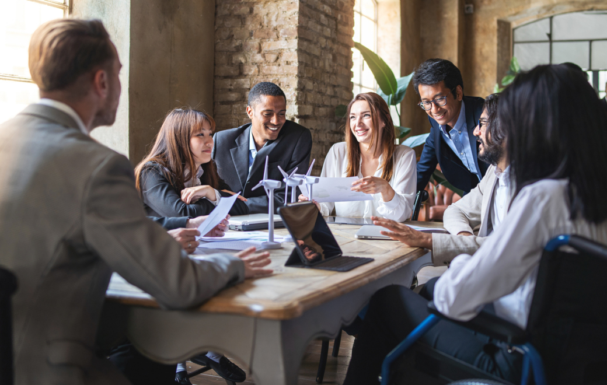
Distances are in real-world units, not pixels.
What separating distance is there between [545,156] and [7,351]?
1.25 metres

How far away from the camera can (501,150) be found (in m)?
2.11

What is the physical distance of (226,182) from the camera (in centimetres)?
371

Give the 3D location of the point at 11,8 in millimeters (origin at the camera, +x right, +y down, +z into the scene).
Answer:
(-1884, -1188, 3221)

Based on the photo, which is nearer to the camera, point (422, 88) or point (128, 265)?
point (128, 265)

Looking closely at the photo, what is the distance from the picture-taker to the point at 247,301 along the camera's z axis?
3.70 ft

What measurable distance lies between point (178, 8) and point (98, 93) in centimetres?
317

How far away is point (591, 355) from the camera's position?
1.15 meters

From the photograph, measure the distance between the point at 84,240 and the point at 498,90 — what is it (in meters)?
7.68

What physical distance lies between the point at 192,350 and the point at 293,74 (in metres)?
3.52

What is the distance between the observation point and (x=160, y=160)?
2605mm

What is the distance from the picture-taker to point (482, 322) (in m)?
1.19

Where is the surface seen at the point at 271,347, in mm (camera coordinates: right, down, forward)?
(-70, 341, 1099)

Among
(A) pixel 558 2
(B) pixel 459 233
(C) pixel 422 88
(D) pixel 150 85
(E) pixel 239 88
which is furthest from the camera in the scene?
(A) pixel 558 2

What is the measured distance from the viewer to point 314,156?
15.7 ft

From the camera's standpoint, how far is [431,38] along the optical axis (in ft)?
26.3

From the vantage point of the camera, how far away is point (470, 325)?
122 cm

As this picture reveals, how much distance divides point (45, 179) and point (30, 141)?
11 cm

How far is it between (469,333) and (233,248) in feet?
2.74

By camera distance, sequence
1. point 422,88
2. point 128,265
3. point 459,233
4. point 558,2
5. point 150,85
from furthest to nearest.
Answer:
point 558,2
point 150,85
point 422,88
point 459,233
point 128,265

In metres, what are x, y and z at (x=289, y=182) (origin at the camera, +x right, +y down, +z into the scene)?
(-0.06, -0.04, 2.03)

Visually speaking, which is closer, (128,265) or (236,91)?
(128,265)
